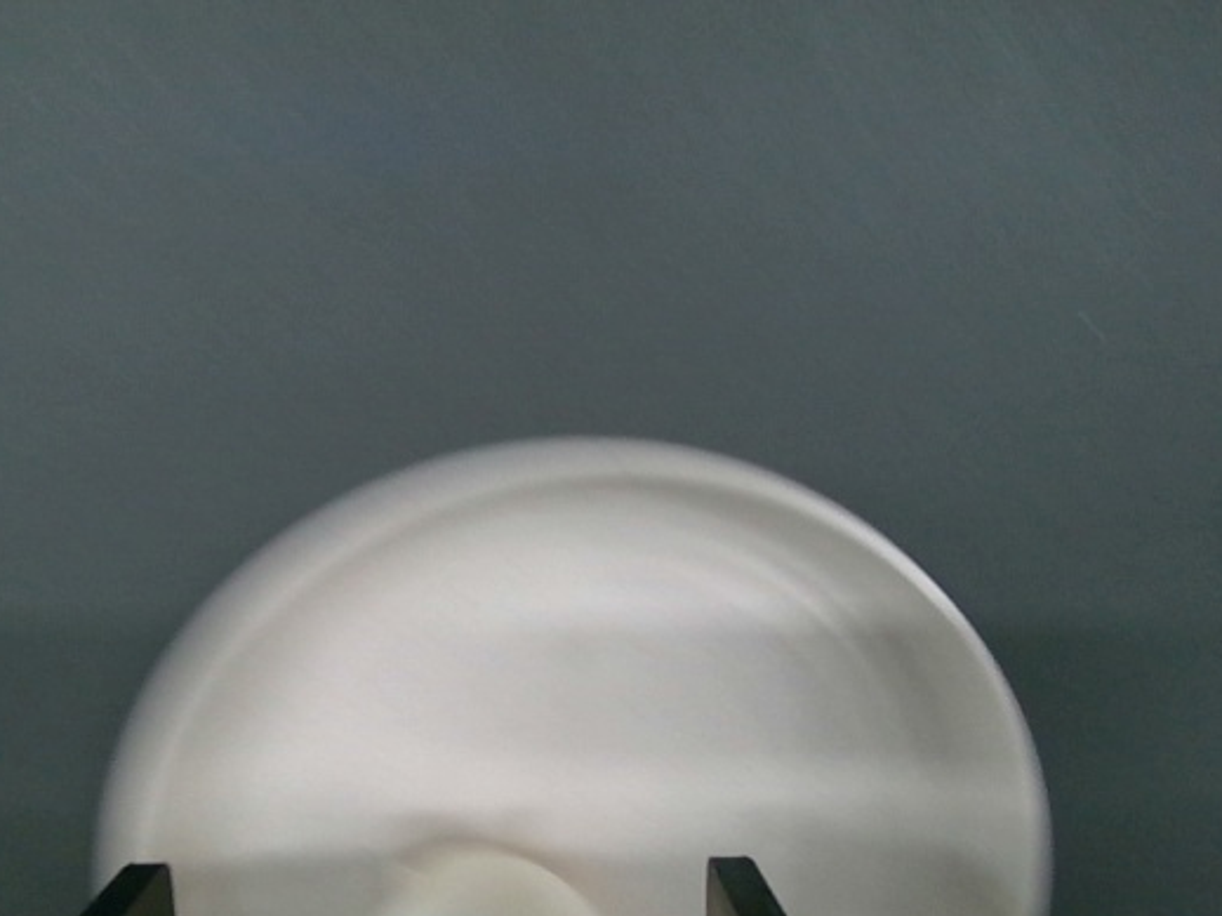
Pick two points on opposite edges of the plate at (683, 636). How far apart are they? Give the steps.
True span: about 22.5 cm
Edges: (107, 785), (1044, 785)
Apparent span = 1044 - 107 = 937 px
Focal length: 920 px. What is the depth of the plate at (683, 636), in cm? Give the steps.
Distance from the camera = focal length * true span / apparent span = 920 * 22.5 / 937 = 22.1 cm
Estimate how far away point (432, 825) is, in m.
0.212
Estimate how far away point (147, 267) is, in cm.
18.8
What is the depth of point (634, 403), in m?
0.198
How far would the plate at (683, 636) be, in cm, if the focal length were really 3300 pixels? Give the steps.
Distance from the camera = focal length * true span / apparent span = 3300 * 22.5 / 937 = 79.2 cm
